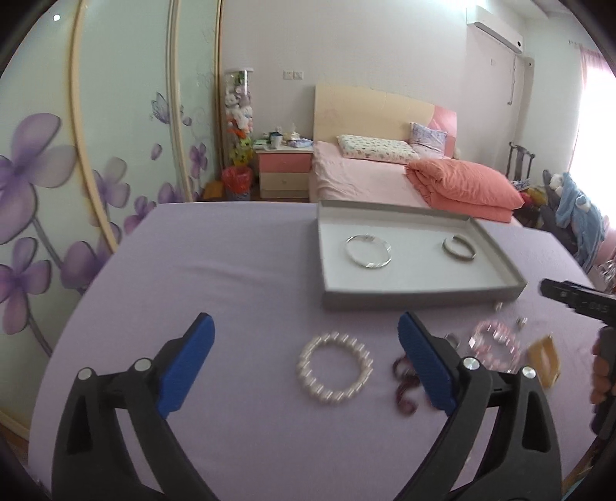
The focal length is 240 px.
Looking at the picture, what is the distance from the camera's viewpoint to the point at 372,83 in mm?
1707

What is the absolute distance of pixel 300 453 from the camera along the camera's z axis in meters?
0.137

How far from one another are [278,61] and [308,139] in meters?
0.822

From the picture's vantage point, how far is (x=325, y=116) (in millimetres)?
1854

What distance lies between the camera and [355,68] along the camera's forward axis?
1.630 m

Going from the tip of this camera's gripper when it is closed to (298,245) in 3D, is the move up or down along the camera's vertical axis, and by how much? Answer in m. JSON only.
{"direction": "up", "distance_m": 0.043}

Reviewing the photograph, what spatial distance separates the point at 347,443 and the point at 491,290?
0.834ft

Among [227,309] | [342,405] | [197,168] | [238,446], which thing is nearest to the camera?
[238,446]

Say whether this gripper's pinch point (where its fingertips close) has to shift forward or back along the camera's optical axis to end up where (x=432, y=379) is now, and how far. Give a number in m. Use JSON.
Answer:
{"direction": "back", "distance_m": 0.059}

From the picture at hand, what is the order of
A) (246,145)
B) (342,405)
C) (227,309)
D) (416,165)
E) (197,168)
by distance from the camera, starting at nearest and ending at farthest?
(342,405), (227,309), (416,165), (197,168), (246,145)

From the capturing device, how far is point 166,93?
0.972 metres

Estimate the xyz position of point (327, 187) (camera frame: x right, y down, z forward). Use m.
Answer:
(0.114, -0.358, 1.282)

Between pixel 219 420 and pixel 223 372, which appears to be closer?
pixel 219 420

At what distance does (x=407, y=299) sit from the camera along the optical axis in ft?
0.795

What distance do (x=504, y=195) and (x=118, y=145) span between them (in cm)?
202.7

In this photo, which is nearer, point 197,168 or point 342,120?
point 197,168

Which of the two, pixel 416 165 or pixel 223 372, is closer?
pixel 223 372

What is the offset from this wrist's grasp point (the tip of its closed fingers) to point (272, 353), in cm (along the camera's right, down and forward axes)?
(-3.3, 6.3, 8.1)

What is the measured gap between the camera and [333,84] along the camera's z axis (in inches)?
67.91

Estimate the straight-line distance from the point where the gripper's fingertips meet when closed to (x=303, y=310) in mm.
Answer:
129

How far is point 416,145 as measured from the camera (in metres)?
1.874

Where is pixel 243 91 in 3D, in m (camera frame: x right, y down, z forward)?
(-0.523, -1.326, 1.588)

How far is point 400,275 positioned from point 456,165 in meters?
1.262

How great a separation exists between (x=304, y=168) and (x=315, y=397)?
1898 mm

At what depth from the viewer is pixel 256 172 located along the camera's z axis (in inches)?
79.34

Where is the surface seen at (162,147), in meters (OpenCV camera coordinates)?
(-0.834, -0.600, 1.082)

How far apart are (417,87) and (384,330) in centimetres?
242.4
